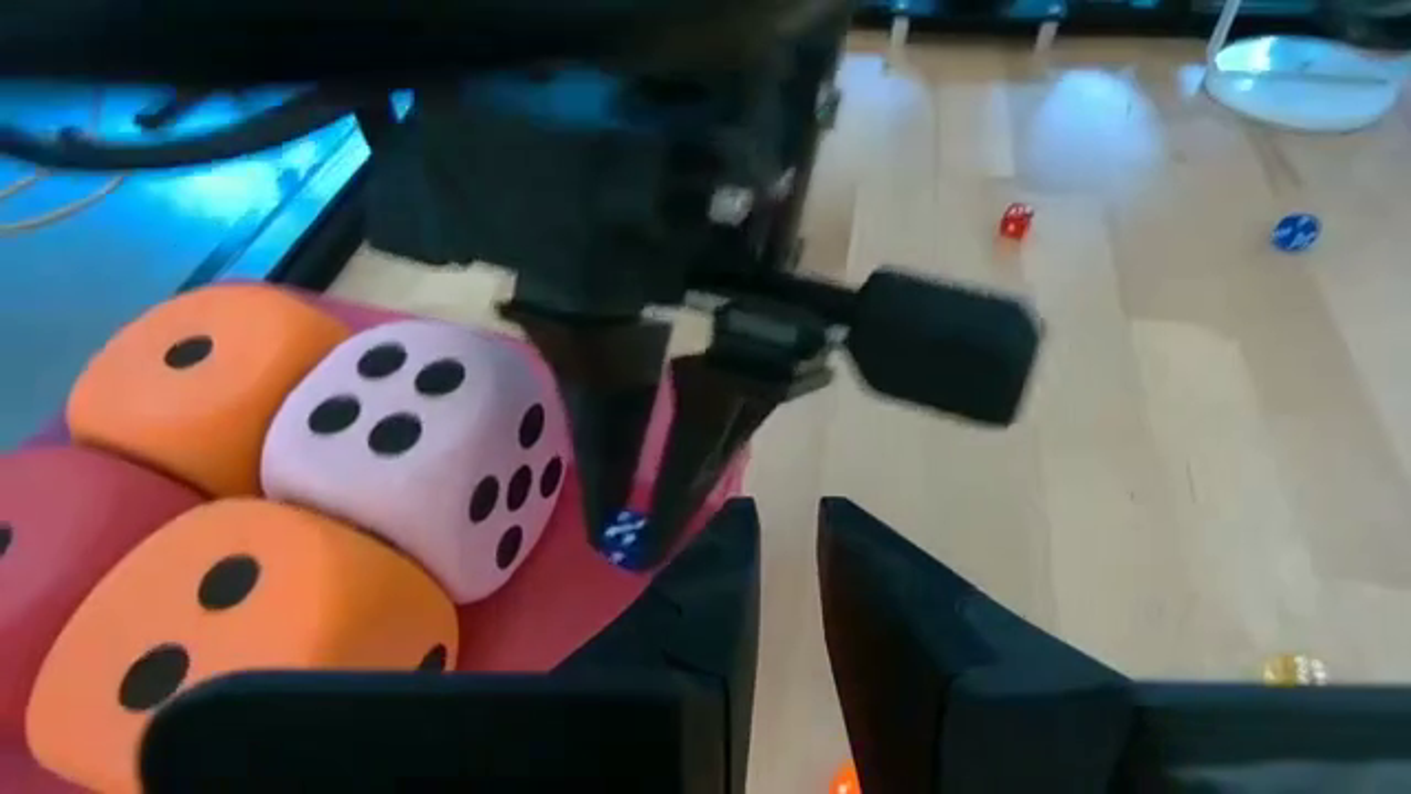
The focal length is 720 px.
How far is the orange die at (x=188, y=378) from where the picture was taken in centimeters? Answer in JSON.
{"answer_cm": 25.7}
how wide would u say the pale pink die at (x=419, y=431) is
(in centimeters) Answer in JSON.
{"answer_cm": 10.1}
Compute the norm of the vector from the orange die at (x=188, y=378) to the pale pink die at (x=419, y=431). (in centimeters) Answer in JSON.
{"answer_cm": 9.8}
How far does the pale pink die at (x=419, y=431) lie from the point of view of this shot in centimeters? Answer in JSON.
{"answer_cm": 23.6}
